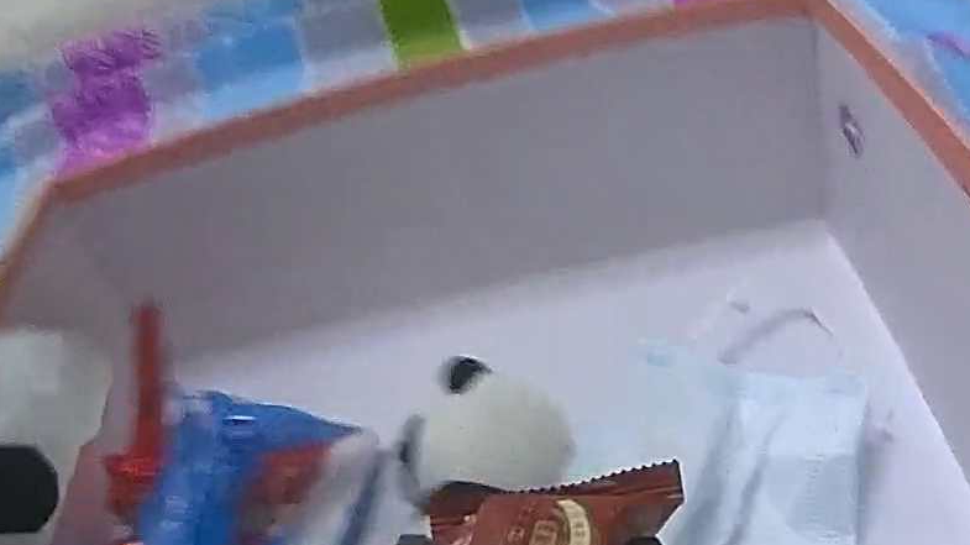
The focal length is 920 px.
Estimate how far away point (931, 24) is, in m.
0.51
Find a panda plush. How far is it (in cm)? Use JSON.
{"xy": [492, 430], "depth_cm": 28.1}
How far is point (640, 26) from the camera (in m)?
0.34
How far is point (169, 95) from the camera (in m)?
0.62
